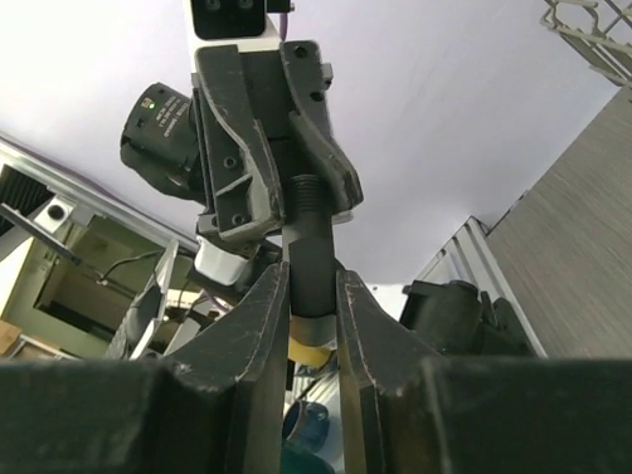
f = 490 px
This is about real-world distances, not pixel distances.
The spot at pixel x=487, y=43 and the spot at pixel x=432, y=277 are 368 millimeters apart.
The camera depth at the spot at pixel x=432, y=277 is 814 millimeters.
The distance from the camera to the spot at pixel x=166, y=296 comes out to 617 millimeters.
The range offset of the spot at pixel x=331, y=439 beyond the spot at pixel x=185, y=195 is 467 millimeters.
Measured from the camera, the closer of the spot at pixel x=487, y=43 and the spot at pixel x=231, y=143 is the spot at pixel x=231, y=143.
